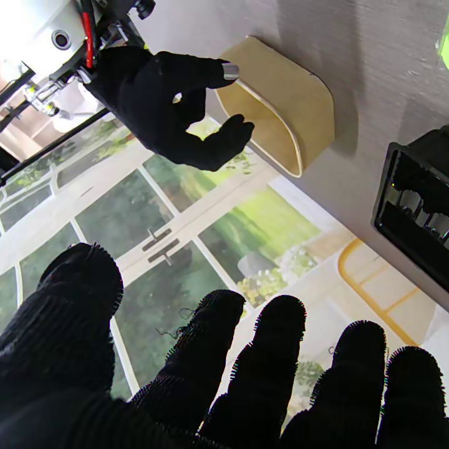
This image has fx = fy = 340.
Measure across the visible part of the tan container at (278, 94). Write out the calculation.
True size ~ 15.7 cm
Edge pixels: (223, 53), (325, 147)
Size in pixels = sqrt((325 - 223)**2 + (147 - 53)**2) = 139 px
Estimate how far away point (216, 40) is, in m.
0.507
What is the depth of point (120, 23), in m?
0.279
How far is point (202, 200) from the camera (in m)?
0.692
